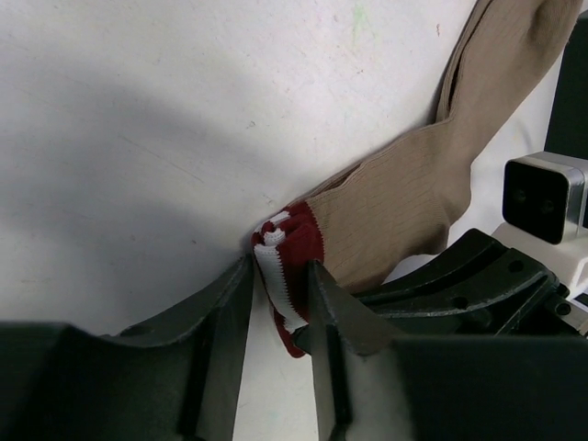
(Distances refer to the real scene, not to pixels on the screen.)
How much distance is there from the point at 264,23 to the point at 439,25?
113mm

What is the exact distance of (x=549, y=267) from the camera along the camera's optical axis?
187 millimetres

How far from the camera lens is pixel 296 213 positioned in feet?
0.502

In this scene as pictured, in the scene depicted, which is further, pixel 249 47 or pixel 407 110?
pixel 407 110

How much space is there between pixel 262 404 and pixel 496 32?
25.9cm

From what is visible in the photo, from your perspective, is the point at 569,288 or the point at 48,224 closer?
the point at 48,224

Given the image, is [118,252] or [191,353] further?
[118,252]

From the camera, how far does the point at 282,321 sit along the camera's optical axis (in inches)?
6.32

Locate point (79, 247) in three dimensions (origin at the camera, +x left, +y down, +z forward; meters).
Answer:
(0.065, 0.007, 0.108)

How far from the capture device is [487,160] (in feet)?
0.928

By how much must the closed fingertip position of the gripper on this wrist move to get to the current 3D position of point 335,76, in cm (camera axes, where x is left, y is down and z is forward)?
(-2.4, -8.0, 0.3)

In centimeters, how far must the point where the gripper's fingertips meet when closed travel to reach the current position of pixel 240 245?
1.8

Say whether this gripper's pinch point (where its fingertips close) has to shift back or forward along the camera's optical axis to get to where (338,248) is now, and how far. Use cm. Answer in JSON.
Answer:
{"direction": "forward", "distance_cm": 3.4}

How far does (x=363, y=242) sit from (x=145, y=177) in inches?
4.74

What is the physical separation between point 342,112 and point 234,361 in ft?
0.371

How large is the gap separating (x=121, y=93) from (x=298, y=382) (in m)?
0.176

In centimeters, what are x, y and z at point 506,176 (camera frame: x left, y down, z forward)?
(-12.6, -2.7, 21.1)

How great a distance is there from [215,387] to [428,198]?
184 millimetres

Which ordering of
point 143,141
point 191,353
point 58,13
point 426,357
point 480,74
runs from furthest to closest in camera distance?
point 480,74 > point 143,141 > point 58,13 > point 191,353 > point 426,357

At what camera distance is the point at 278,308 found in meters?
0.155

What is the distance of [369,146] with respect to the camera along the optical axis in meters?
0.182

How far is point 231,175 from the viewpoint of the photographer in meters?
0.135

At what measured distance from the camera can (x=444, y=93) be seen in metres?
0.202

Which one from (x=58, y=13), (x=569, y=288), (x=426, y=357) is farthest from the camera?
(x=569, y=288)

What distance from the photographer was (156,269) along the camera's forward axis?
0.127 m

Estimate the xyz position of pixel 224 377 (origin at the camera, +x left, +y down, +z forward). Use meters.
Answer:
(0.017, 0.039, 0.091)

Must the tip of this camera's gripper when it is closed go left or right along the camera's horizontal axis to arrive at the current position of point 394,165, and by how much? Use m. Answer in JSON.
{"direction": "right", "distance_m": 0.061}
